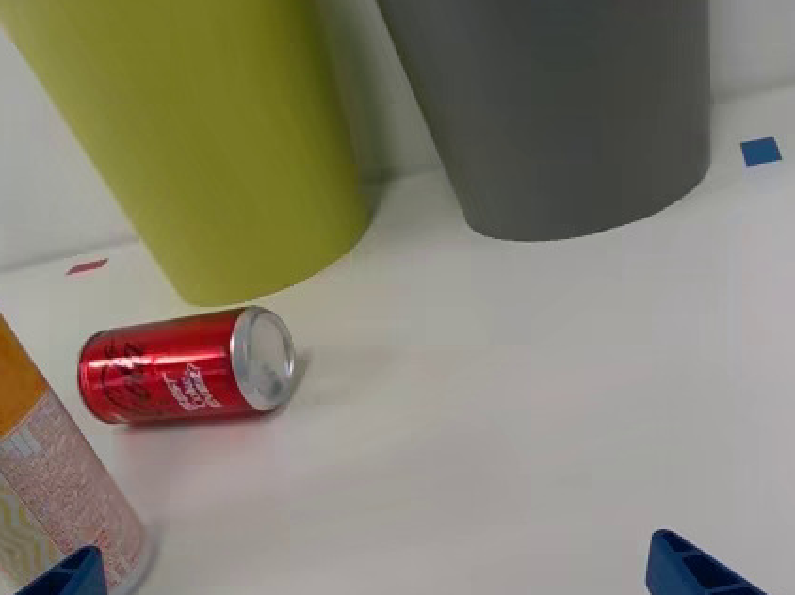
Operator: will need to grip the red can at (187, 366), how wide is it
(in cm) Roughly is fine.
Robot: It measures about 5 cm.
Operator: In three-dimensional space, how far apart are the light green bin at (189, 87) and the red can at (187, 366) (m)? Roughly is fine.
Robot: Approximately 0.17 m.
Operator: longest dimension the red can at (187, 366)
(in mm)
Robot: Around 113 mm, longest side.
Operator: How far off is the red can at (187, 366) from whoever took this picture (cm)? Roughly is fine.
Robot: Depth: 35 cm.
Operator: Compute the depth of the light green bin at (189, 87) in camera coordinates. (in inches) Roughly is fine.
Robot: Somewhere near 17 in.
